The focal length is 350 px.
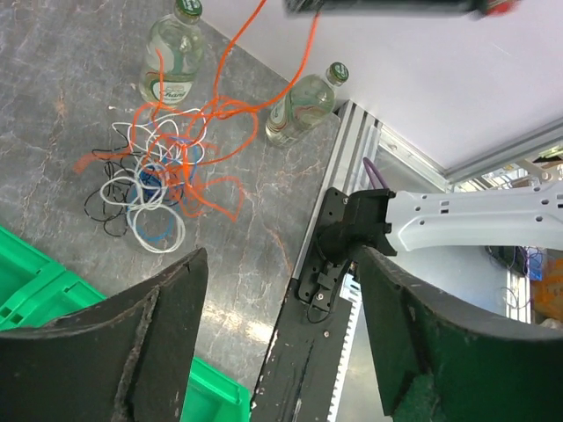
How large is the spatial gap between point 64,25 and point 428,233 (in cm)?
53.4

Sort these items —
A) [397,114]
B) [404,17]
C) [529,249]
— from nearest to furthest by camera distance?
[404,17], [397,114], [529,249]

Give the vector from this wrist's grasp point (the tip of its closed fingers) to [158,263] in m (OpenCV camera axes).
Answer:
(-0.156, 0.044, 0.275)

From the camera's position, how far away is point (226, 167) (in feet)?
1.671

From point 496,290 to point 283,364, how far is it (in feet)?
1.745

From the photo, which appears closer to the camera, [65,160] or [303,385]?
[65,160]

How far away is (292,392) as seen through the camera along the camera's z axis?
456mm

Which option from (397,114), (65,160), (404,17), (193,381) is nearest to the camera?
(193,381)

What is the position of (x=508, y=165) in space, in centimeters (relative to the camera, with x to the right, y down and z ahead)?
(43.4, -9.1, 67.1)

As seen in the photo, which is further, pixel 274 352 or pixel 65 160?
pixel 274 352

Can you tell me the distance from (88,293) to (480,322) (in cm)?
37.1

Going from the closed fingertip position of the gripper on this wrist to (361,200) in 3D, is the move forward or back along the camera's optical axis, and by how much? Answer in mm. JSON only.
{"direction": "forward", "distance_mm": 293}

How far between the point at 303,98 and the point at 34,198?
34.8 centimetres

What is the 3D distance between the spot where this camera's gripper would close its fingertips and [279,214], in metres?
0.381

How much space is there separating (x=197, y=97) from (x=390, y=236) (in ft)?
1.137

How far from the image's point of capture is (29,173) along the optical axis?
15.13 inches

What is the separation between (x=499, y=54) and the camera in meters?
0.522

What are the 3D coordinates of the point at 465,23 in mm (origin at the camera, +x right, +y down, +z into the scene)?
(261, -276, 498)

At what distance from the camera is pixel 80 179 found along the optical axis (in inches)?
16.06

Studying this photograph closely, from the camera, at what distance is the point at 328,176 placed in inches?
23.71

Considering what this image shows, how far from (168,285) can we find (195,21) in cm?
34.7

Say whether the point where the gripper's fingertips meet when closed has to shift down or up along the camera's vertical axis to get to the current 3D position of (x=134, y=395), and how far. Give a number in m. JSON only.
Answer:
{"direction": "down", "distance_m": 0.022}

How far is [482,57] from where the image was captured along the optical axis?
53.4 centimetres

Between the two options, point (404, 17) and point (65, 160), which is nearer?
point (65, 160)

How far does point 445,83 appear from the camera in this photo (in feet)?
1.939

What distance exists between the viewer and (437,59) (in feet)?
1.831

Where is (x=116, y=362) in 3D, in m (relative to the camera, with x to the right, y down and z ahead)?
(-0.034, 0.031, 0.069)
